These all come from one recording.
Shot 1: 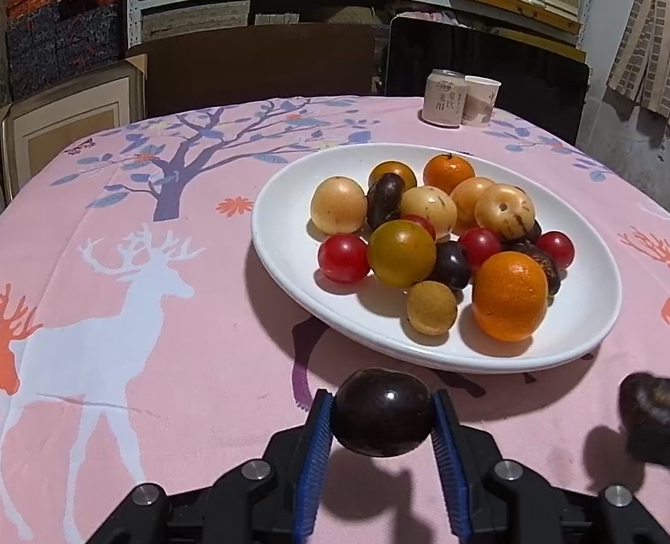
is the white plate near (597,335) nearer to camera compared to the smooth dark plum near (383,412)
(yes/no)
no

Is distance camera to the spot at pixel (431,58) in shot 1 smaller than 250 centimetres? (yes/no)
yes

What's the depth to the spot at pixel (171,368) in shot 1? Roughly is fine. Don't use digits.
eighteen centimetres

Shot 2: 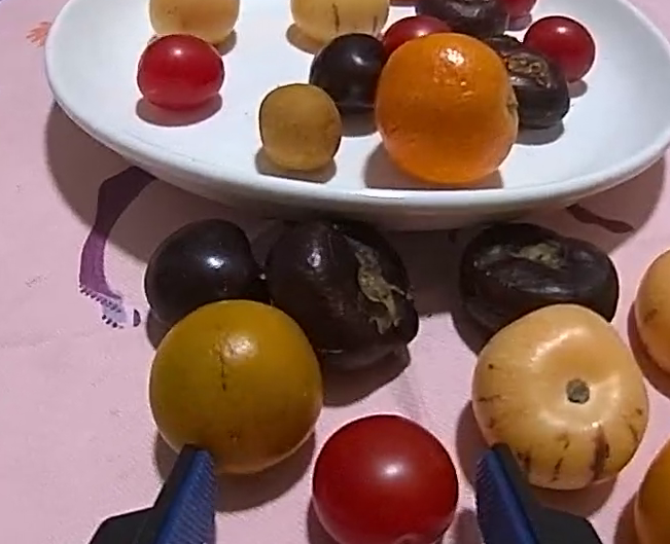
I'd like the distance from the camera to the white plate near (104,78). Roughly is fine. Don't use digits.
twenty-three centimetres

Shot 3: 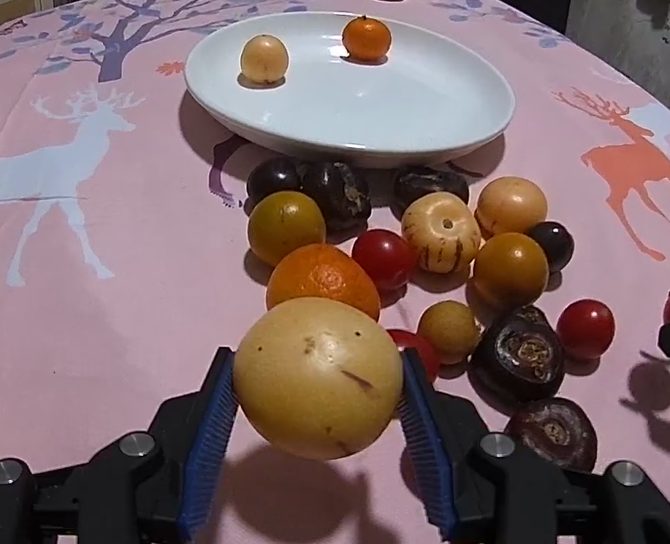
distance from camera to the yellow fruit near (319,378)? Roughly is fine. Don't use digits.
ten centimetres

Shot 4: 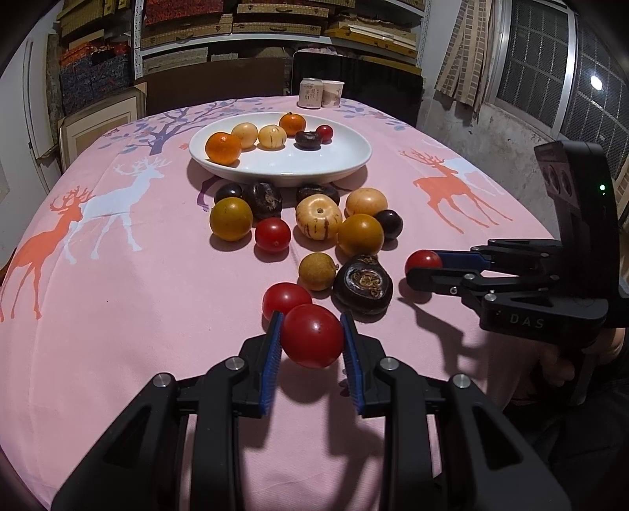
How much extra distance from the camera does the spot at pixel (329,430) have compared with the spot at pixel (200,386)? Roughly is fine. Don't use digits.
four centimetres

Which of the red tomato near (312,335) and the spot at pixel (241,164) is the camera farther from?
the spot at pixel (241,164)

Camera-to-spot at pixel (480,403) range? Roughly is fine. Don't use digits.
five centimetres

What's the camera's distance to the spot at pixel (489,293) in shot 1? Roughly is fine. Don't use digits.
seventeen centimetres

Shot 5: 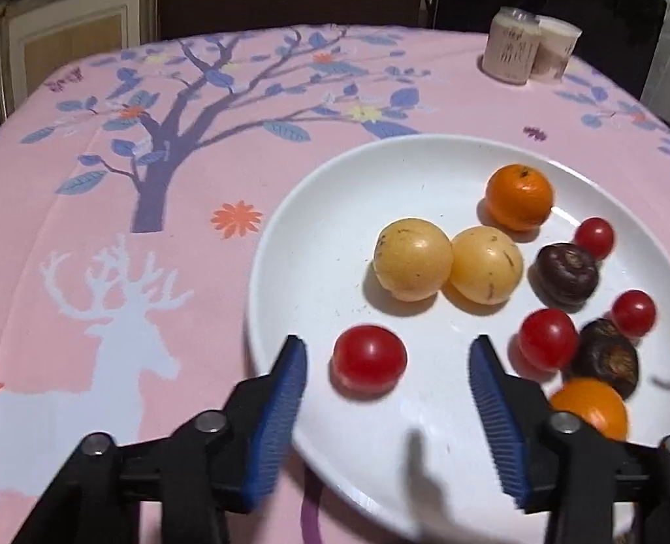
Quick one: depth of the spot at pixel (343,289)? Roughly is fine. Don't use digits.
twenty-one centimetres

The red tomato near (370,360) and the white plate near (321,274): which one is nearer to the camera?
the red tomato

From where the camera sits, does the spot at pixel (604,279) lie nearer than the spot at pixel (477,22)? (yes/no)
yes

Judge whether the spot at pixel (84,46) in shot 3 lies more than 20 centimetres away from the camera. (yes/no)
yes

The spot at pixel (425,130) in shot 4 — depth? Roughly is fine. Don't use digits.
one hundred fifty-five centimetres

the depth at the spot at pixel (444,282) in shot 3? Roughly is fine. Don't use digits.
twenty-two centimetres

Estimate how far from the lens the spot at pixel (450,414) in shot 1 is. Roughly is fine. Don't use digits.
ten centimetres

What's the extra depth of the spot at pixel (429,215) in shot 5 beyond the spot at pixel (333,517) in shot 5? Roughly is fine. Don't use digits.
eleven centimetres

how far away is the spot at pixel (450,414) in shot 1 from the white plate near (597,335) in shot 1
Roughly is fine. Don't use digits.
twelve centimetres

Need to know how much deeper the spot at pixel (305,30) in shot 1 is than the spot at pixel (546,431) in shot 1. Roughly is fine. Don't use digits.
ninety-seven centimetres

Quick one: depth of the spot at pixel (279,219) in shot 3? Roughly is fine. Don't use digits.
twenty centimetres

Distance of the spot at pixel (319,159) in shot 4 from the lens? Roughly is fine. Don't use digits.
thirty-two centimetres

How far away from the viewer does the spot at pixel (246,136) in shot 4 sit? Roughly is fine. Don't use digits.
thirty centimetres

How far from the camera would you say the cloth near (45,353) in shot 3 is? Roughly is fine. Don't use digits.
seventeen centimetres

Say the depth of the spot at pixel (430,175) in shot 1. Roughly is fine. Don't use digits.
thirty centimetres

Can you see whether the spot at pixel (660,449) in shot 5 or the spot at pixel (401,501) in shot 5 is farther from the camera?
the spot at pixel (401,501) in shot 5

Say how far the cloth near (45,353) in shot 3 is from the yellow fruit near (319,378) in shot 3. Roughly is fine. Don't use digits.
fifteen centimetres

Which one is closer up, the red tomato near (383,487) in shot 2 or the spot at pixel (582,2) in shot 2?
the red tomato near (383,487) in shot 2

